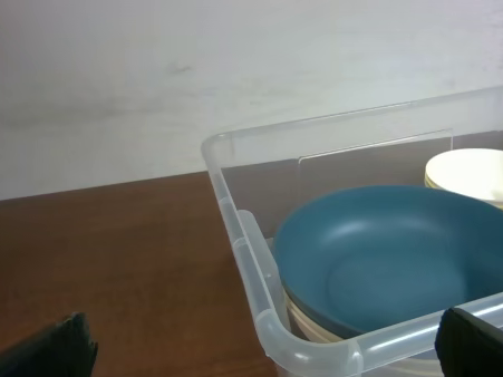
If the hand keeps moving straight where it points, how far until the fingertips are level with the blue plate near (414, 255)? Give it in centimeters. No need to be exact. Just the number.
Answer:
21
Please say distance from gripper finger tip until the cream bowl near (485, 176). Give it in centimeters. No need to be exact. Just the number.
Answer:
41
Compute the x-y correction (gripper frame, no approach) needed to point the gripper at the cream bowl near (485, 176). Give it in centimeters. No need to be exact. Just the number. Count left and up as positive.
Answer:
-25, -8
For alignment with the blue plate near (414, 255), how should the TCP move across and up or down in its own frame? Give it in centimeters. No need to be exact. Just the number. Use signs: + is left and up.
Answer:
-13, -12
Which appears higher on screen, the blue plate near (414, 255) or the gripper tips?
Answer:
the blue plate near (414, 255)
